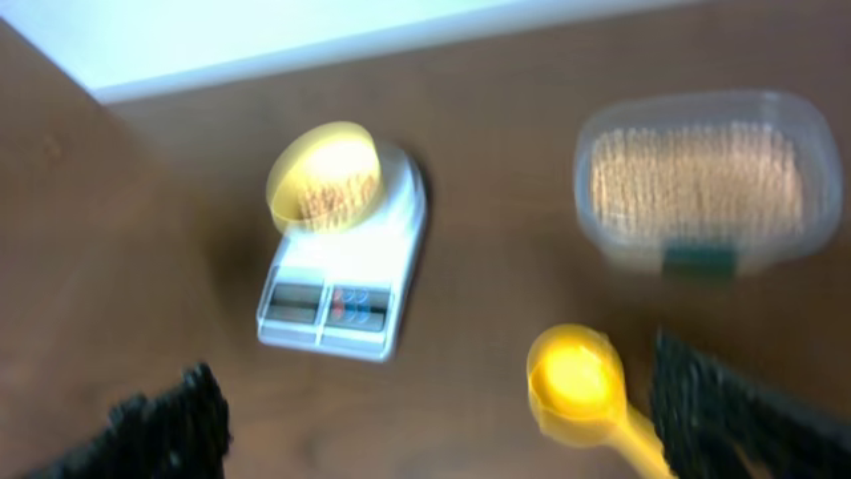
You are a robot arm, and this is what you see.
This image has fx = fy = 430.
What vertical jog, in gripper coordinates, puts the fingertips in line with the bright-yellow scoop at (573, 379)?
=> 149 millimeters down
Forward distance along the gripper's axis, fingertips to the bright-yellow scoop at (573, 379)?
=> About 167 millimeters
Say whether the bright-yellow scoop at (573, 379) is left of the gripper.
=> Nope
